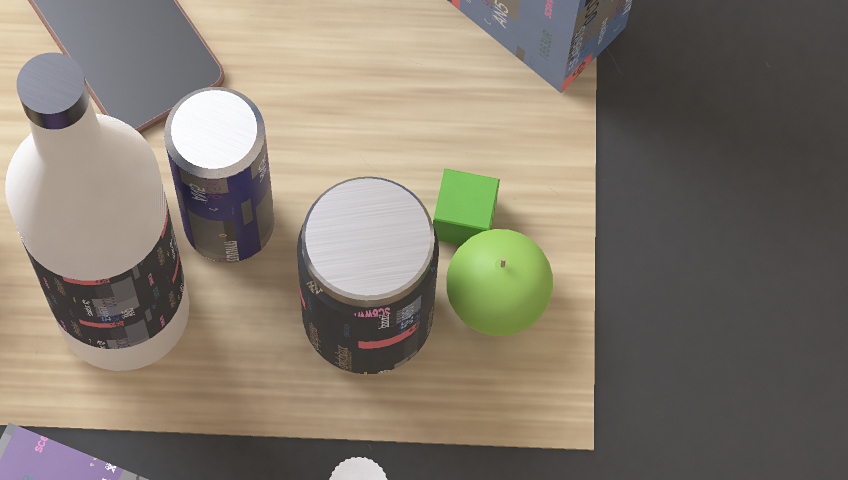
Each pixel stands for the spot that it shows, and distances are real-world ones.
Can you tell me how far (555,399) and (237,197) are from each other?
0.219 m

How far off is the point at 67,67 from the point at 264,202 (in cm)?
25.3

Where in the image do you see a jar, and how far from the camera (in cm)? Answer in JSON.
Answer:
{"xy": [367, 274], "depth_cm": 109.2}

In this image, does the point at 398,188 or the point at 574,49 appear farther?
the point at 574,49

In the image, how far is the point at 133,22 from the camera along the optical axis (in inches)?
50.05

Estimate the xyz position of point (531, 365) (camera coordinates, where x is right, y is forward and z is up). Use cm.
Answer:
(6.1, 120.9, -7.2)

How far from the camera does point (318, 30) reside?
128.2 cm

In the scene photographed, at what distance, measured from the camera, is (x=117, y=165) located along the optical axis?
1.005 m

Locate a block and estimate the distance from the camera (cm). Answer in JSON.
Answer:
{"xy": [464, 206], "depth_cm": 120.7}

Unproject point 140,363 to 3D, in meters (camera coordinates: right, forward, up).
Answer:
(-0.160, 1.195, -0.070)

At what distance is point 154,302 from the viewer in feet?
3.693

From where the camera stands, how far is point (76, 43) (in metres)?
1.265

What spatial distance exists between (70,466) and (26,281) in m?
0.119

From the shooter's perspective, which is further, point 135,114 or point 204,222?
point 135,114

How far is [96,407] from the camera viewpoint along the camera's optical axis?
1.193 metres

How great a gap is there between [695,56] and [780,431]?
0.239 m

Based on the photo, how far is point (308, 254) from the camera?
1096 millimetres

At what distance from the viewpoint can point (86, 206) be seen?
1005mm
